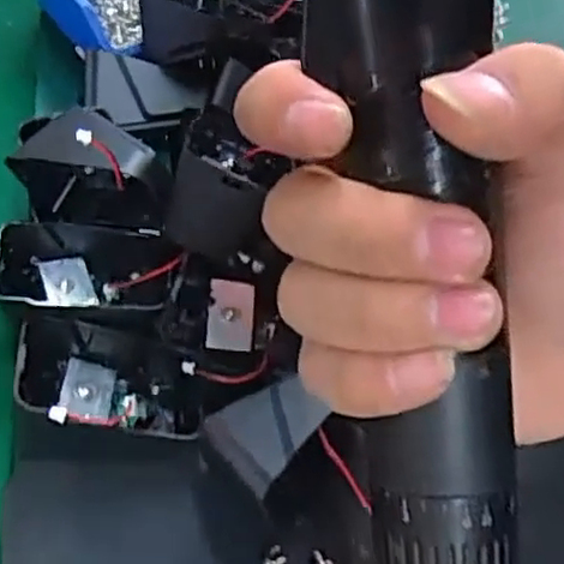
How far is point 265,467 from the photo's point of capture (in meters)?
0.262

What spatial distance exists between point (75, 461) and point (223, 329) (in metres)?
0.074

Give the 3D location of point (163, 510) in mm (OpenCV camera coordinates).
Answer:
(-43, 81, 293)

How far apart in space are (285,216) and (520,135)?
5.4cm

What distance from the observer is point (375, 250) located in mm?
171

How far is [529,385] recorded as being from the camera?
211 mm

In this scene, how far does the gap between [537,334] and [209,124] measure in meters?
0.174

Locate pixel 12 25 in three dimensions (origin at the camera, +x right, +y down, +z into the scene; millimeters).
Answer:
(-161, -153, 454)

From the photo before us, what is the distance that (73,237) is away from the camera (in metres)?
0.325

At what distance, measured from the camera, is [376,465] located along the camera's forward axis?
202mm

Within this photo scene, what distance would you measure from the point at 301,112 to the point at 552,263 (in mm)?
70

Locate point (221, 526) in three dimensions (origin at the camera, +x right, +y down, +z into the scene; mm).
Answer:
(-22, 86, 294)

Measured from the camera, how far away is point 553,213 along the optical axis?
0.614ft

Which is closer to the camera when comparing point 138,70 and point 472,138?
point 472,138

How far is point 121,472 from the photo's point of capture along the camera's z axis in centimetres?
29.6

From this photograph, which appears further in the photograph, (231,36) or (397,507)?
(231,36)

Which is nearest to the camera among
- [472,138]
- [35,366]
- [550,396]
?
[472,138]

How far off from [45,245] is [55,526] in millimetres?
109

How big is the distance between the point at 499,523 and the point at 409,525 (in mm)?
20

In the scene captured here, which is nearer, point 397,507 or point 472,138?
point 472,138

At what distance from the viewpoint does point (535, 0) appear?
1.599ft

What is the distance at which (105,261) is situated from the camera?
33.3cm

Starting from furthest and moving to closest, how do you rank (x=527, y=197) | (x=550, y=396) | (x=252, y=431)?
(x=252, y=431)
(x=550, y=396)
(x=527, y=197)
